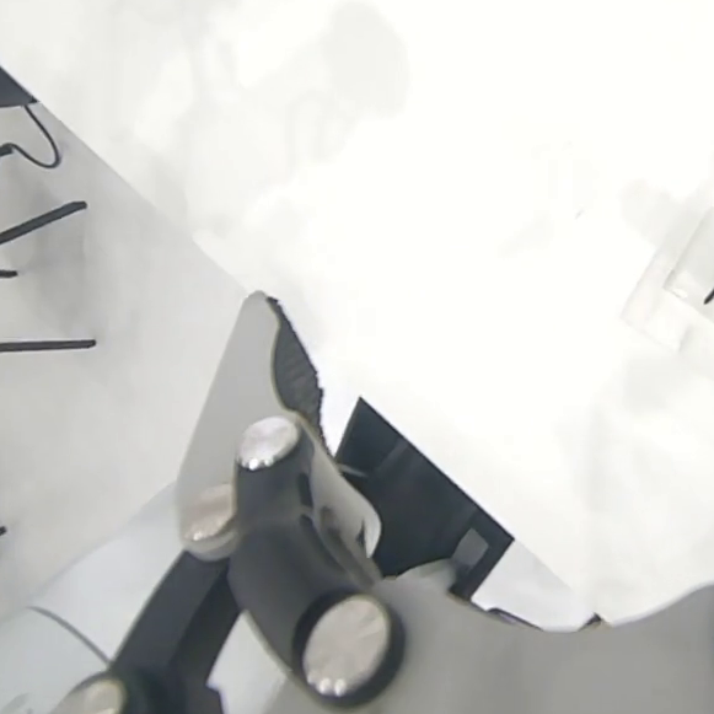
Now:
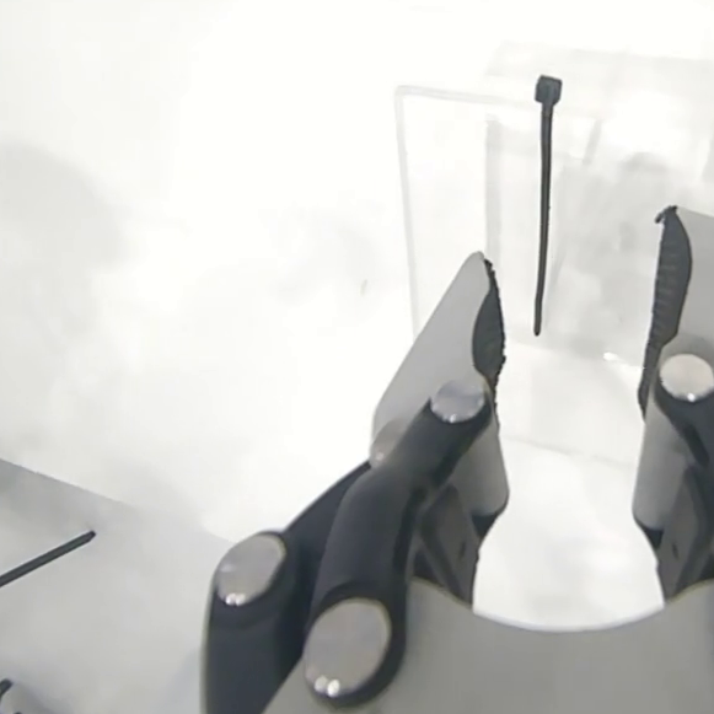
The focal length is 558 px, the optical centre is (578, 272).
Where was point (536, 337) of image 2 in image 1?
[704, 305]
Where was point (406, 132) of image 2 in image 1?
[686, 114]
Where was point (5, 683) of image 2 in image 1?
out of view
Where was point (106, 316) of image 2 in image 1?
[349, 153]
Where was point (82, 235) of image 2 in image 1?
[372, 87]
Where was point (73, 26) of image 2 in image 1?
out of view
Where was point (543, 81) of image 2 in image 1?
out of view
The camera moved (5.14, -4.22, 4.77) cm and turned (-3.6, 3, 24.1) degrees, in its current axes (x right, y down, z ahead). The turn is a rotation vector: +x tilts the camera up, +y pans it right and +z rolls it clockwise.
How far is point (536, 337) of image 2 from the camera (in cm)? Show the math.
Match in image 1: (704, 305)
Lens distortion: small
Corrected for the turn = (704, 305) rotated by (3.6, -3, -24.1) degrees = (670, 223)
Parallax in x = 670 - 536 = 134 px
Pixels from centre = 670 - 578 = 92 px
Depth = (focal length * move right - pixels from centre * move ahead) / parallax = (558 * 5.14 - 92 * 4.77) / 134 = (2868.12 - 438.84) / 134 = 2429.28 / 134 = 18.1 cm
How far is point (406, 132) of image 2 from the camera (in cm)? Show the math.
Match in image 1: (686, 114)
Lens distortion: small
Corrected for the turn = (686, 114) rotated by (3.6, -3, -24.1) degrees = (577, 52)
Parallax in x = 577 - 406 = 171 px
Pixels from centre = 577 - 578 = -1 px
Depth = (focal length * move right - pixels from centre * move ahead) / parallax = (558 * 5.14 - (-1) * 4.77) / 171 = (2868.12 - (-4.77)) / 171 = 2872.89 / 171 = 16.8 cm
